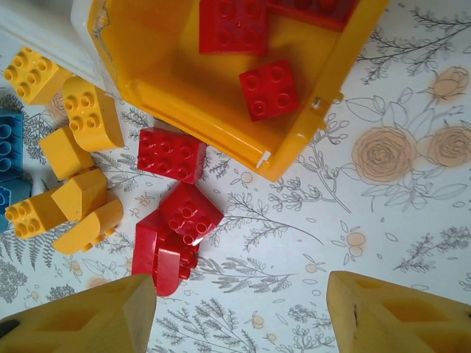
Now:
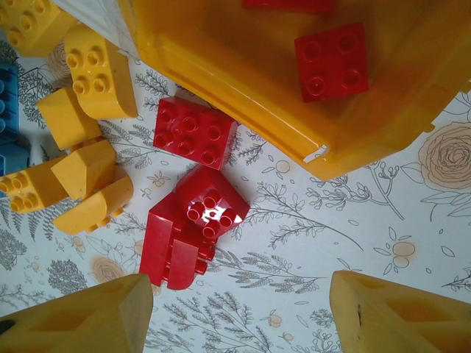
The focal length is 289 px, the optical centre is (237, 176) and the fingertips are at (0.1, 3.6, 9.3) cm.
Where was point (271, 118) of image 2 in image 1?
[225, 135]
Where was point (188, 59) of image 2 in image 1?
[158, 95]
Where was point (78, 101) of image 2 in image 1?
[74, 137]
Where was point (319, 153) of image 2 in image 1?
[264, 158]
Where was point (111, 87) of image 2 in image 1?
[100, 123]
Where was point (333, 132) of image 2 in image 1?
[276, 142]
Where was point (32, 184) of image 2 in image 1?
[35, 210]
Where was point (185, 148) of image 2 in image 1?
[163, 168]
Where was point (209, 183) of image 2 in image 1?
[185, 196]
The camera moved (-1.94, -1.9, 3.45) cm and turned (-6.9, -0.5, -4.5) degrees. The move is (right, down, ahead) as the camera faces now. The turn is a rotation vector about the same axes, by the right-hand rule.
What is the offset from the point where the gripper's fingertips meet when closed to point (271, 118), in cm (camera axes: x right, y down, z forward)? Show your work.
In image 1: (225, 135)
Lens distortion: small
Corrected for the turn = (225, 135) rotated by (6.9, 0.5, 4.5) degrees = (232, 98)
Disparity in x = 232 - 271 = -39 px
Pixels from centre = 232 - 237 = -5 px
Depth = (focal length * move right - pixels from centre * move ahead) / disparity = (289 * (-1.94) - (-5) * 3.45) / (-39) = (-560.66 - (-17.25)) / (-39) = -543.41 / (-39) = 13.9 cm
Right of the camera = (x - centre x) * depth / focal length = (271 - 237) * 13.9 / 289 = 1.6 cm
Down from the camera = (y - centre y) * depth / focal length = (118 - 176) * 13.9 / 289 = -2.8 cm
Offset = (right, down, depth) - fingertips = (1.6, -2.8, 13.9) - (0.1, 3.6, 9.3) = (1.5, -6.4, 4.6) cm
Between the fingers? no
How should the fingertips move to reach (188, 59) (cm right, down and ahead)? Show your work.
In image 1: (158, 95)
Lens distortion: small
Corrected for the turn = (158, 95) rotated by (6.9, 0.5, 4.5) degrees = (166, 50)
Disparity in x = 166 - 188 = -22 px
Pixels from centre = 166 - 237 = -71 px
Depth = (focal length * move right - pixels from centre * move ahead) / disparity = (289 * (-1.94) - (-71) * 3.45) / (-22) = (-560.66 - (-244.95)) / (-22) = -315.71 / (-22) = 14.4 cm
Right of the camera = (x - centre x) * depth / focal length = (188 - 237) * 14.4 / 289 = -2.4 cm
Down from the camera = (y - centre y) * depth / focal length = (59 - 176) * 14.4 / 289 = -5.8 cm
Offset = (right, down, depth) - fingertips = (-2.4, -5.8, 14.4) - (0.1, 3.6, 9.3) = (-2.5, -9.4, 5.1) cm
Between the fingers? no
